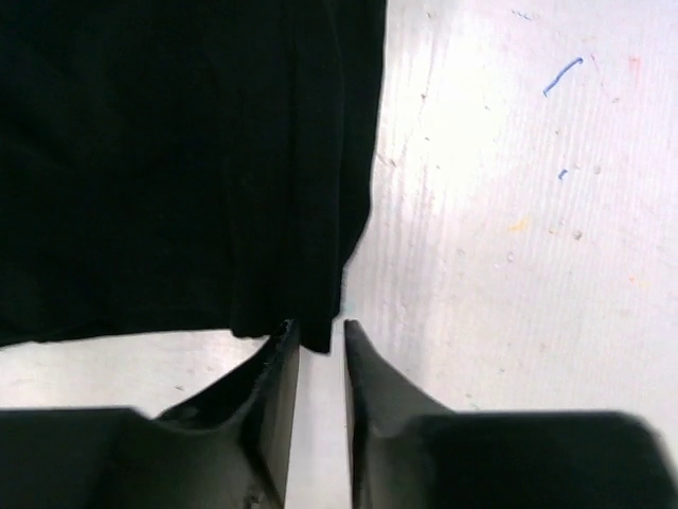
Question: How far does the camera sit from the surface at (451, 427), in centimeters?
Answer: Its depth is about 3.3 cm.

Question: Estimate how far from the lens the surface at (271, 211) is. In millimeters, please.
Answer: 171 mm, roughly.

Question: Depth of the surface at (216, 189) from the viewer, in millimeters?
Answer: Close to 170 mm.

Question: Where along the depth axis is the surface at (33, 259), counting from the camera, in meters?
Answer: Looks like 0.163 m.

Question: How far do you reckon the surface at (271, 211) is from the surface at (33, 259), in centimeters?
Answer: Around 9.7 cm.

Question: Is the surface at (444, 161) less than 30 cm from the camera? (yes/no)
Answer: Yes.

